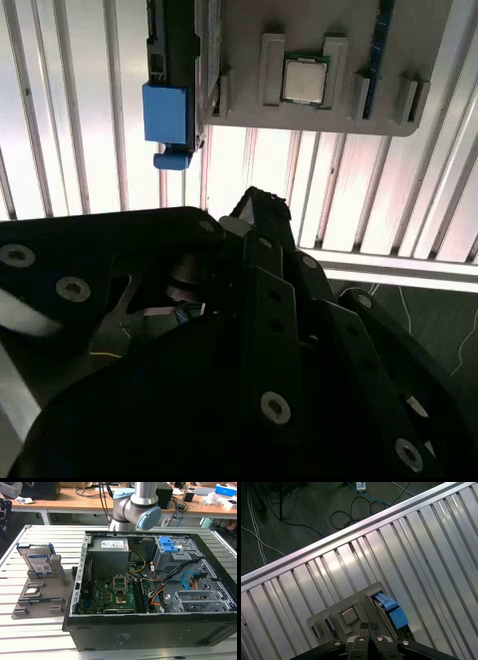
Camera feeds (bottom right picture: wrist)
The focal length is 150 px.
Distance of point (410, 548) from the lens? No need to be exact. 381mm.
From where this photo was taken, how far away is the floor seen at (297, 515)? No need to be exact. 1205mm.
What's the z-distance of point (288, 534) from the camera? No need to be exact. 1199mm.
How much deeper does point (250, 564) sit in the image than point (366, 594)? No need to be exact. 835mm.
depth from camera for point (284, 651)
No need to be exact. 359mm.
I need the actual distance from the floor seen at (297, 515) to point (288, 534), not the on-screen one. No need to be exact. 170mm.
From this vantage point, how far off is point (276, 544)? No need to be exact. 1195mm.
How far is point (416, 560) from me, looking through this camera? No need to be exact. 381mm.
